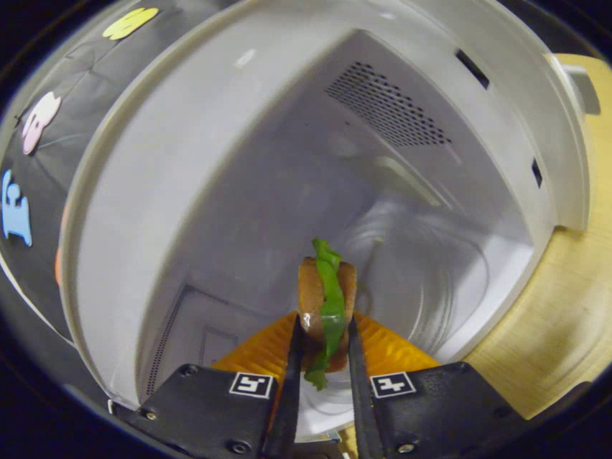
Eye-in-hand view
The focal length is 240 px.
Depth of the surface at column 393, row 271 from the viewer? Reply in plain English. It's roughly 224mm from the lens.
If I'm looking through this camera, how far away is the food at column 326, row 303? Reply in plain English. The depth is 109mm.
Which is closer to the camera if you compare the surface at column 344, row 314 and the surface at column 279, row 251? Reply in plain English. The surface at column 344, row 314, I think.
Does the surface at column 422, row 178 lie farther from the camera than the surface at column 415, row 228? no
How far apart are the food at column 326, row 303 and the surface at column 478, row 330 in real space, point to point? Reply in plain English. ~113mm
